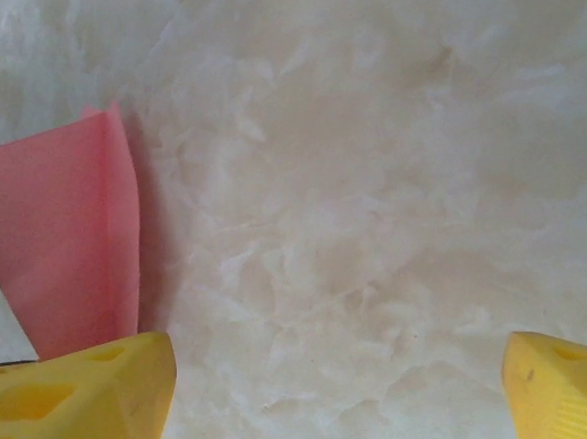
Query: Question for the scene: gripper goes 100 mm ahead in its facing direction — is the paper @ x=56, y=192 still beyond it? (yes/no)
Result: yes
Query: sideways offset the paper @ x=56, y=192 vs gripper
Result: left: 146 mm
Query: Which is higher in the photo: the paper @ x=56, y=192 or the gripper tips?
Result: the paper @ x=56, y=192
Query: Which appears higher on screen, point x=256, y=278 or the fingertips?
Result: point x=256, y=278
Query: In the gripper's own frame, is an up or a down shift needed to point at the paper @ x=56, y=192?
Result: down
